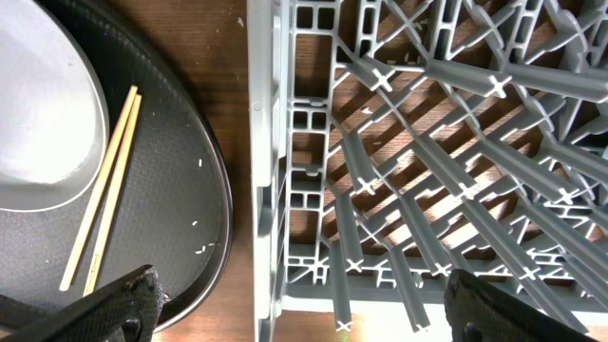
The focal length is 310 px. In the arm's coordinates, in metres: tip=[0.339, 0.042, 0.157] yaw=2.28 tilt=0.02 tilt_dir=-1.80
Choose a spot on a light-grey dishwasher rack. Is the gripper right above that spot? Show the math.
Light-grey dishwasher rack: at (269, 190)
Where the gripper would land: (305, 132)
Gap right in the picture ≈ -0.019 m
Gap up in the picture ≈ -0.009 m
Picture right, in the arm's axes = (cos(yaw), sin(yaw)) = (cos(2.28), sin(2.28)) = (-0.651, 0.759)
Picture up, in the arm's axes = (-sin(yaw), cos(yaw)) = (-0.759, -0.651)
Move = gap right × picture right + gap up × picture up = -0.019 × (-0.651, 0.759) + (-0.009) × (-0.759, -0.651) = (0.019, -0.009) m
Target = tip + move = (0.339, 0.042) + (0.019, -0.009) = (0.358, 0.033) m
Distance to move = √(0.019² + (-0.009)²) = 0.021 m
Lined up (within 0.02 m)? 0.021 ≥ 0.02, so no
